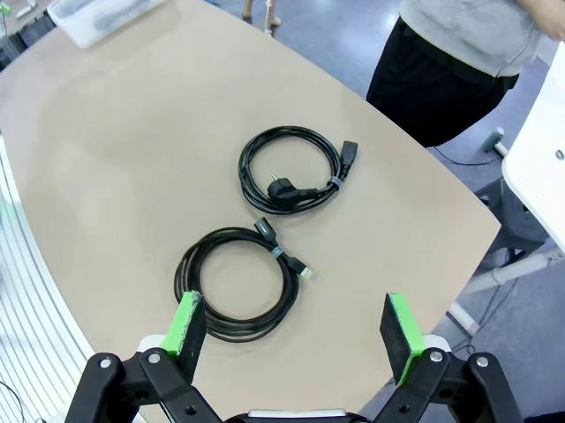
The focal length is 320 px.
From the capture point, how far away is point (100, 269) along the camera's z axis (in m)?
0.421

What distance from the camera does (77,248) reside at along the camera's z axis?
1.415ft

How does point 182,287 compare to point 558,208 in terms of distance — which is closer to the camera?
point 182,287

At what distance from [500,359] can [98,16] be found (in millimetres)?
1919

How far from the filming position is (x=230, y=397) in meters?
0.364

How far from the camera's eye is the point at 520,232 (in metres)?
0.934

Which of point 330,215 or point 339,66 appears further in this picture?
point 339,66

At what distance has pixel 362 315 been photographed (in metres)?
0.404

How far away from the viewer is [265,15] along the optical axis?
1902 millimetres

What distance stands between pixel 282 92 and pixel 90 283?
17.61 inches

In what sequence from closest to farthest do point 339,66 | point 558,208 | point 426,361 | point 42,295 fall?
point 426,361
point 42,295
point 558,208
point 339,66

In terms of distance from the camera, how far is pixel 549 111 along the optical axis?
0.566 m

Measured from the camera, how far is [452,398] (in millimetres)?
86

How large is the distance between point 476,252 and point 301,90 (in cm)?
40.2

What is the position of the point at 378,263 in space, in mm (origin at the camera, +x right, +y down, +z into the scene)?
(132, 62, 430)

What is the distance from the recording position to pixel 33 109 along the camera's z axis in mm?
545

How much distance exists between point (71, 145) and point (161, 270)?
0.320m

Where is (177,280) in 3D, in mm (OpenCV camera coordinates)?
(-143, 84, 411)

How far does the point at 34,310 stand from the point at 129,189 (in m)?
0.268

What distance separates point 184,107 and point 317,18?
1.858m

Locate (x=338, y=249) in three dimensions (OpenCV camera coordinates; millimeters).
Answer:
(76, 43, 436)

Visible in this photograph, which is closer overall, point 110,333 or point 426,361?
point 426,361

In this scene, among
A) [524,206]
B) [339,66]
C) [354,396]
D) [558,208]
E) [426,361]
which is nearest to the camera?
[426,361]
